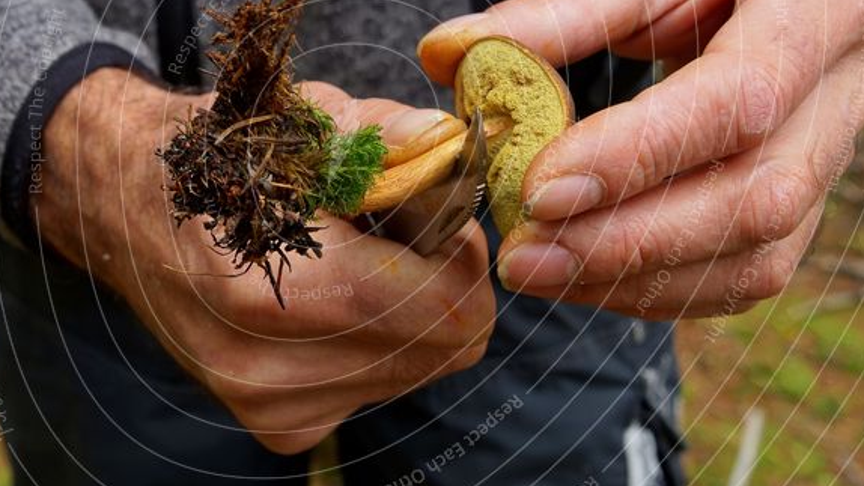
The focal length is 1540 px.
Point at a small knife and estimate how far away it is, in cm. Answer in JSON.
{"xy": [440, 199], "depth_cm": 38.1}
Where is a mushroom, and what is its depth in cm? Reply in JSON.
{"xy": [508, 130], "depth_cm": 38.4}
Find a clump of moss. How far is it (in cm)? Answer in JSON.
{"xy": [265, 143], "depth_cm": 37.2}
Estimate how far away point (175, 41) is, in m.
0.48
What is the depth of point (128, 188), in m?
0.42
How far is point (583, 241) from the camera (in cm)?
38.5
